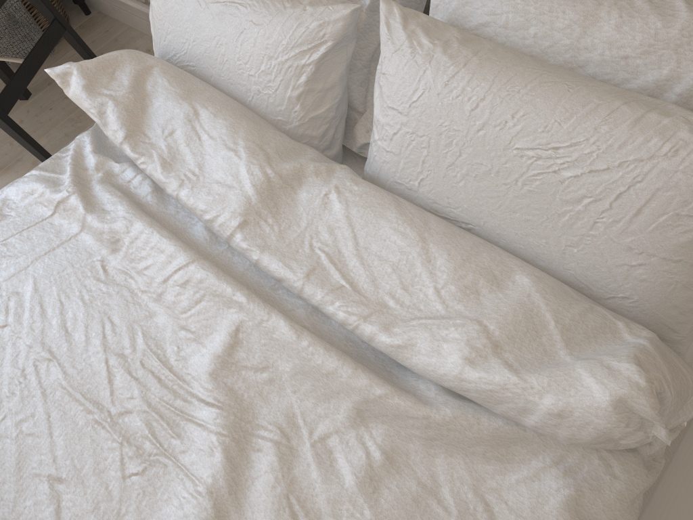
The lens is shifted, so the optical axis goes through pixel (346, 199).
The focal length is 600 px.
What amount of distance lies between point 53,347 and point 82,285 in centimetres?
11

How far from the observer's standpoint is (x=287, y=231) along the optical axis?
0.88 meters

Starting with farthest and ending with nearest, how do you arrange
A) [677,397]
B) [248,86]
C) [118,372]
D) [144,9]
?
[144,9] → [248,86] → [118,372] → [677,397]

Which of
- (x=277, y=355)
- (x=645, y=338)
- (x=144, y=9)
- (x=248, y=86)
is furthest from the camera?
(x=144, y=9)

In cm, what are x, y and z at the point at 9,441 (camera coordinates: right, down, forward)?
(-47, 34, 83)

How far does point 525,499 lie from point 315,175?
0.51 m

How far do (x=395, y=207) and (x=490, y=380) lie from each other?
0.28 meters

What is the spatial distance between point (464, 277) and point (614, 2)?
384mm

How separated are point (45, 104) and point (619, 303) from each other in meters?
2.03

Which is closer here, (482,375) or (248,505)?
(482,375)

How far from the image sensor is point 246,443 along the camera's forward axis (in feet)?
2.46

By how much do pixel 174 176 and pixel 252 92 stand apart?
7.7 inches

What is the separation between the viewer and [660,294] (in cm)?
68

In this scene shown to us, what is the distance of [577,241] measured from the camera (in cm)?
71

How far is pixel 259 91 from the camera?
102 centimetres

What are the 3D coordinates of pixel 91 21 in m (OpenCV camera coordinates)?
(-1.02, -0.71, 2.38)

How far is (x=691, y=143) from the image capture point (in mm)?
618

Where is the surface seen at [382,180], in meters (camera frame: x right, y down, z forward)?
(0.05, -0.03, 0.91)

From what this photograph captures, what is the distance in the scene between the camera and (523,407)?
62cm

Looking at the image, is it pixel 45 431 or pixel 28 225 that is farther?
pixel 28 225

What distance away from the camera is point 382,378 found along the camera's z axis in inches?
28.5

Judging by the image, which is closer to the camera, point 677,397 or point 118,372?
point 677,397

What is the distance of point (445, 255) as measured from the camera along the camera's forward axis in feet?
2.49
